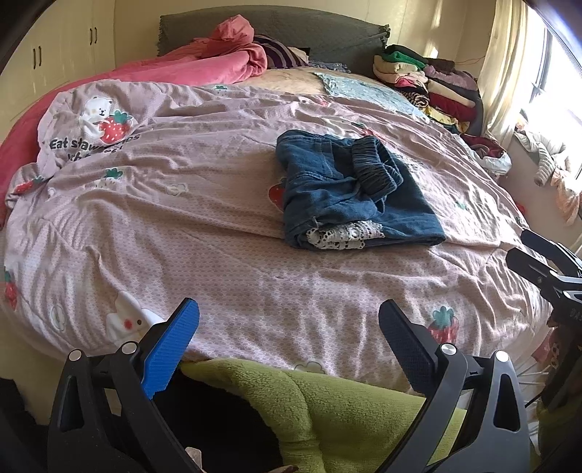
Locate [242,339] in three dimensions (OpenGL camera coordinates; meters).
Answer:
(-0.038, -0.082, -0.170)

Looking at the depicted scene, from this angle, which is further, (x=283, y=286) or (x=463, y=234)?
(x=463, y=234)

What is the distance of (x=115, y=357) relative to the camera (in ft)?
0.176

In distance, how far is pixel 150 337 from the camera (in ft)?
0.229

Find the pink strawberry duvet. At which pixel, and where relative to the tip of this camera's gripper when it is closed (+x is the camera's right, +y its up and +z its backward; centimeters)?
(181,203), offset (-12.4, 7.7, -10.6)

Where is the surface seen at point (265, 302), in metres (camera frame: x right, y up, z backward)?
(-0.020, -0.054, -0.187)

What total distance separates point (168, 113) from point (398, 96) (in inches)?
48.79

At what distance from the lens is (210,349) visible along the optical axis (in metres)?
0.159

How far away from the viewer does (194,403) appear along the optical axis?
0.448 feet

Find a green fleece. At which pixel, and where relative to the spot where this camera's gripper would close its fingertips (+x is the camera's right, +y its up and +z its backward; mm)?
(327, 407), offset (25, -74, 16)

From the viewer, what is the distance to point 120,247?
18.8cm

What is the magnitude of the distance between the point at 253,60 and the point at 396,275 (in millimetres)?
1151

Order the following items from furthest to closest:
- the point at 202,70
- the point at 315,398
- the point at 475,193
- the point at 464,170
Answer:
the point at 202,70
the point at 464,170
the point at 475,193
the point at 315,398

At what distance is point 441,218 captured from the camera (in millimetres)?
273

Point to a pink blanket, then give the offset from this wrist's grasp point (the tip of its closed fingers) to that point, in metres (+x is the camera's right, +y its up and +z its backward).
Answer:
(204, 61), offset (-0.324, 0.719, -0.478)

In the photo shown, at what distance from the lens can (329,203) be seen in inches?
7.54

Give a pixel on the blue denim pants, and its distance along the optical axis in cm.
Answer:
(349,192), 21.1 cm

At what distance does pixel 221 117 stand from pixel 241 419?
1.563 ft

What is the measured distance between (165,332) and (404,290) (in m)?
0.212

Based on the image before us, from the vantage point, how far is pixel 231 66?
2.249 feet

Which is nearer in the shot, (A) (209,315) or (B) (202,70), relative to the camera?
(A) (209,315)
